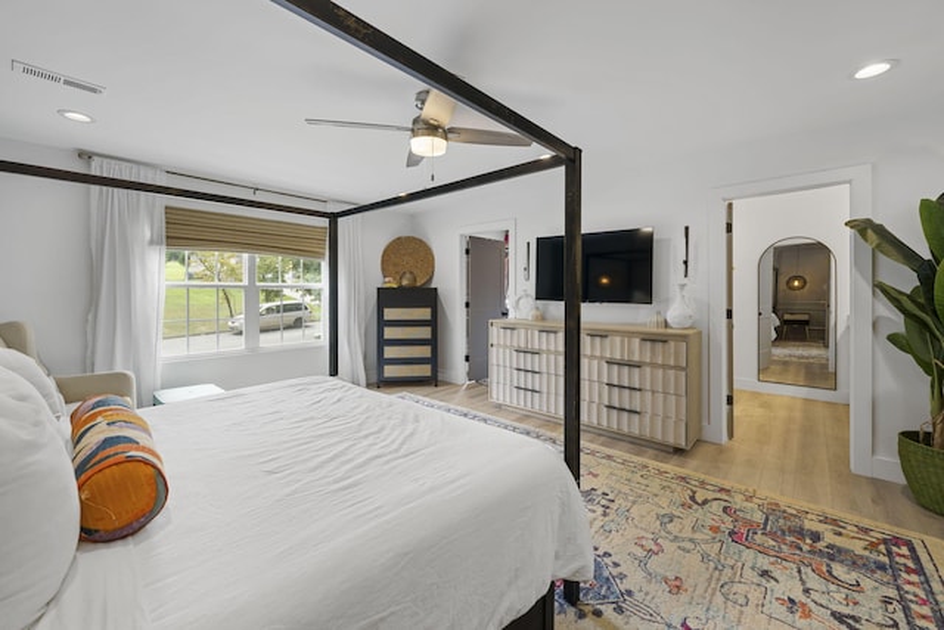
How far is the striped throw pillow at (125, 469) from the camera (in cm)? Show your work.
Edges: (111, 394), (126, 538)
Actual size ≈ 33.7 cm
Apparent size = √((126 - 111)² + (538 - 394)²) = 145 px
Focal length ≈ 400 px
Distance = focal length · actual size / apparent size = 400 · 33.7 / 145 = 93.0 cm
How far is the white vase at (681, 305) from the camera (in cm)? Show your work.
Edges: (679, 283), (689, 327)
Actual size ≈ 38.4 cm
Apparent size = √((689 - 679)² + (327 - 283)²) = 45 px
Distance = focal length · actual size / apparent size = 400 · 38.4 / 45 = 341.3 cm
